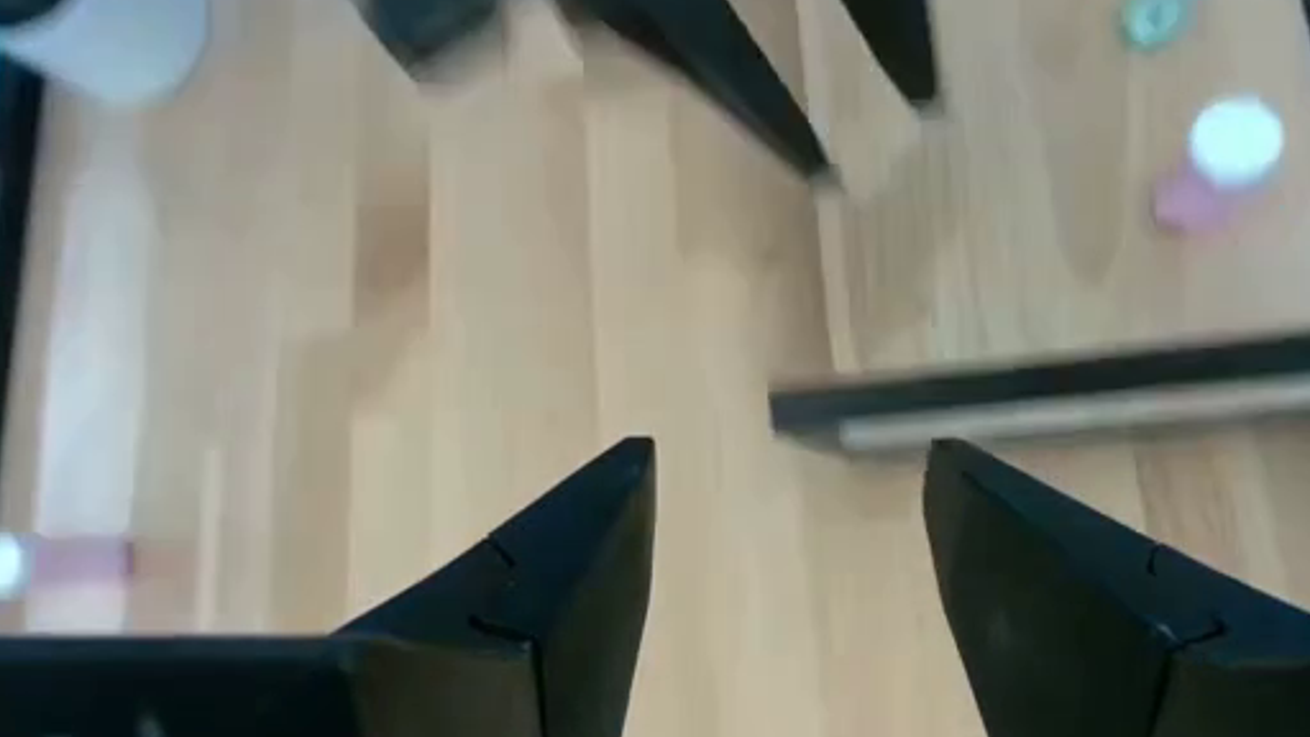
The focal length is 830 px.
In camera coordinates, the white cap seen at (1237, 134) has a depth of 26.0 centimeters.
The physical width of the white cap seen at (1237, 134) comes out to 2.9 centimeters.
